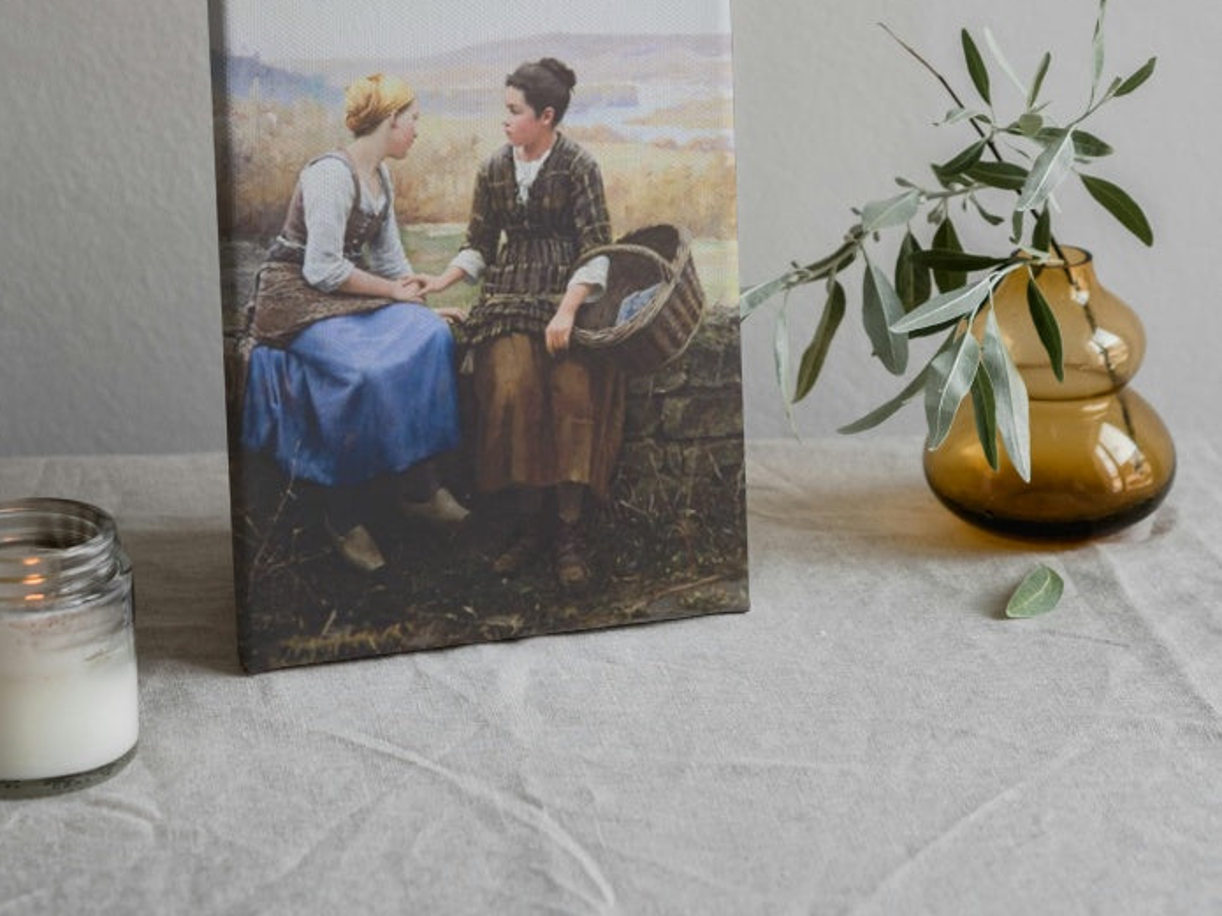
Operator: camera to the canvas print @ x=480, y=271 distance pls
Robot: 1060 mm
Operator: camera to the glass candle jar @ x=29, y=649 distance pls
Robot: 976 mm
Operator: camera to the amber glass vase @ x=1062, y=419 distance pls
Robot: 1143 mm
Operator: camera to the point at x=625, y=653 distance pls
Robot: 1072 mm
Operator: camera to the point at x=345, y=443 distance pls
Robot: 1049 mm
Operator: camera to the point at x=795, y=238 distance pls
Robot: 1341 mm
